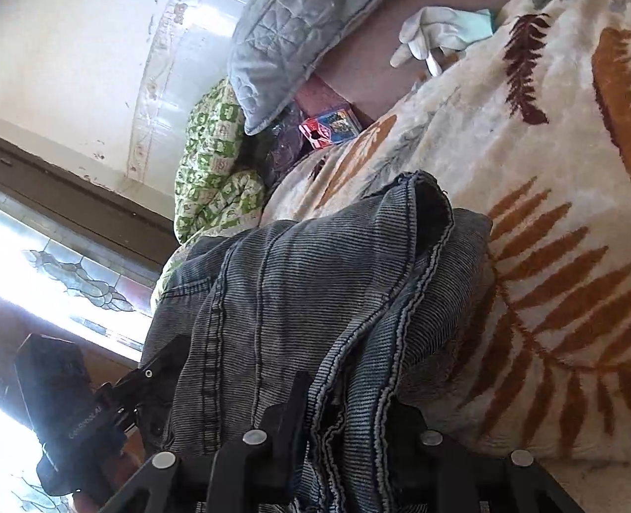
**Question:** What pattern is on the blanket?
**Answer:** brown fern-like leaves

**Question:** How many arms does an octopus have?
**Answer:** eight

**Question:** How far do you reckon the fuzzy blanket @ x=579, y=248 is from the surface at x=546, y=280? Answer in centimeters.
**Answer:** About 2.5 cm

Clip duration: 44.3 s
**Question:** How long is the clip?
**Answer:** The clip is 44.3 s long.

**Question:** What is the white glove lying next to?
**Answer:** The white glove is lying next to the leaf-patterned blanket.

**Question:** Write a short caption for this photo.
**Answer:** Gripper holding dark garment over a bed

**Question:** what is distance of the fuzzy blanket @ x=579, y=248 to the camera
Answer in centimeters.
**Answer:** About 10.4 cm

